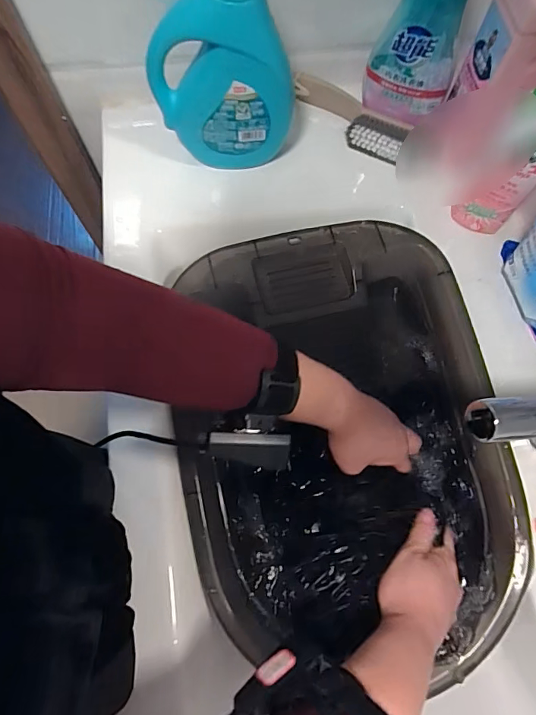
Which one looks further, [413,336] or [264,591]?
[413,336]

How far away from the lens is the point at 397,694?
0.28m

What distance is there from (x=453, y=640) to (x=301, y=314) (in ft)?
1.14

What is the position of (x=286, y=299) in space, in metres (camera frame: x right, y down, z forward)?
(0.022, -0.066, 0.483)

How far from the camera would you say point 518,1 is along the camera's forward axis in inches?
15.31

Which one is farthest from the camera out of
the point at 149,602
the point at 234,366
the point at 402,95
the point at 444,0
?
the point at 402,95

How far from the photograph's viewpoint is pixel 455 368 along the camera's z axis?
47.1 cm

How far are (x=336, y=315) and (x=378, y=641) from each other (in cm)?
30.7

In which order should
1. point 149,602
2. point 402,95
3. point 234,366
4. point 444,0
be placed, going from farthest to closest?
point 402,95, point 444,0, point 149,602, point 234,366

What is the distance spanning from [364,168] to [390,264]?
0.498 ft

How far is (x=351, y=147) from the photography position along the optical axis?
1.820 ft

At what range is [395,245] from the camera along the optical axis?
0.50 m

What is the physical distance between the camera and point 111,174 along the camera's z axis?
0.58 meters

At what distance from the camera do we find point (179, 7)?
0.39m

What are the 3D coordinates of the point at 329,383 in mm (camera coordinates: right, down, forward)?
(51, 21, 352)

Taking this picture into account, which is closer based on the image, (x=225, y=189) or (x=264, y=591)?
(x=264, y=591)

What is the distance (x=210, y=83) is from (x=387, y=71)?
0.707ft

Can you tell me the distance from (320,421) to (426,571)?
0.529ft

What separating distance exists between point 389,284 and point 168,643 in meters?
0.45

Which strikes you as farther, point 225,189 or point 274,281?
point 225,189

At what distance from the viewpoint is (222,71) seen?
416 mm

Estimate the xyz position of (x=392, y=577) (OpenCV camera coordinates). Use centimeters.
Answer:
(11.0, 19.1, 37.3)

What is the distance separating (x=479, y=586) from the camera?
1.327ft
